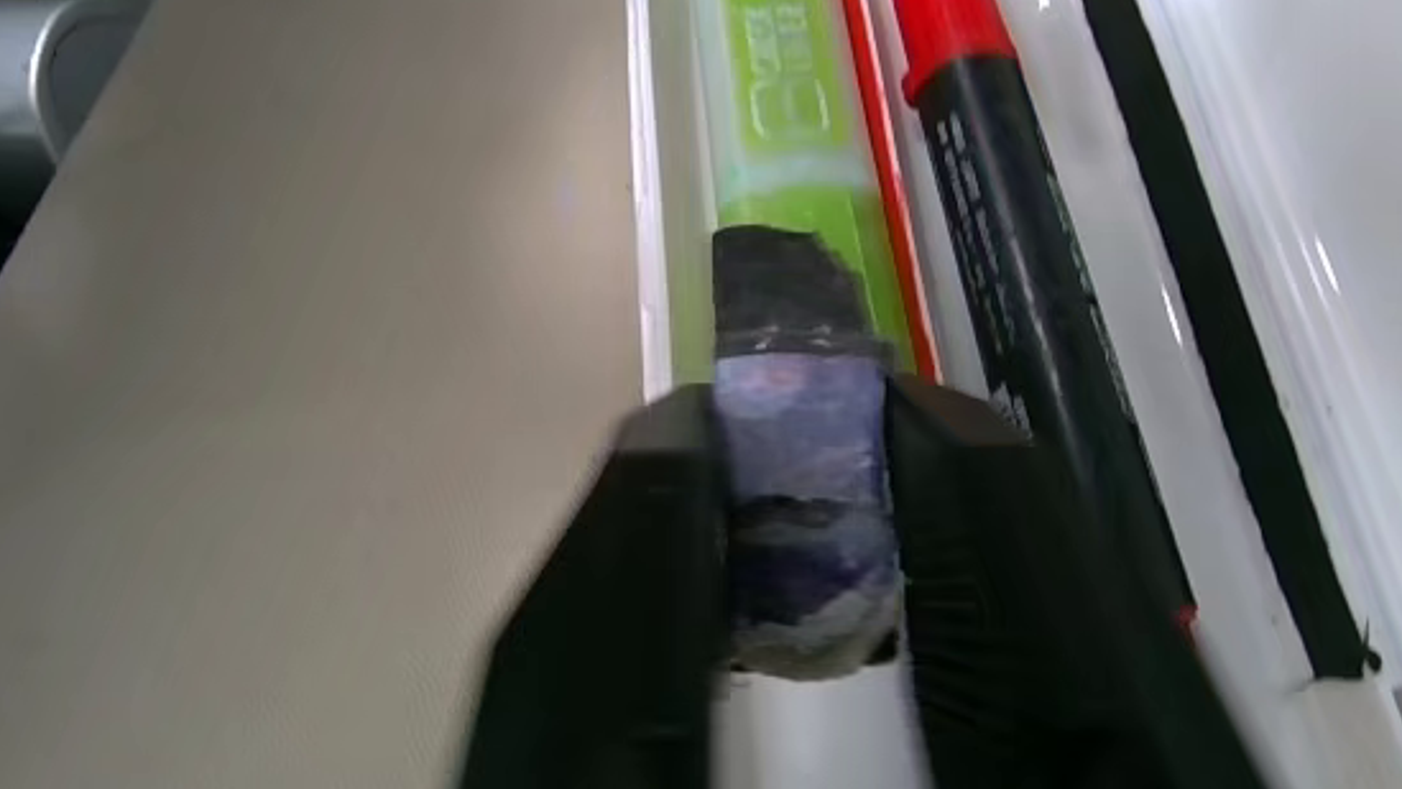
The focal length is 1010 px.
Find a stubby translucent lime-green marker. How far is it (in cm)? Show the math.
Location: (790, 151)
Opposite edges: (707, 130), (857, 99)
Size in pixels = √((857 - 707)² + (130 - 99)²) = 153 px
Actual size ≈ 2.5 cm
Depth = focal length · actual size / size in pixels = 1010 · 2.5 / 153 = 16.5 cm
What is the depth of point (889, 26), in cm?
19.2
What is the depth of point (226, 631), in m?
0.152
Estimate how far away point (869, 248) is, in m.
0.152
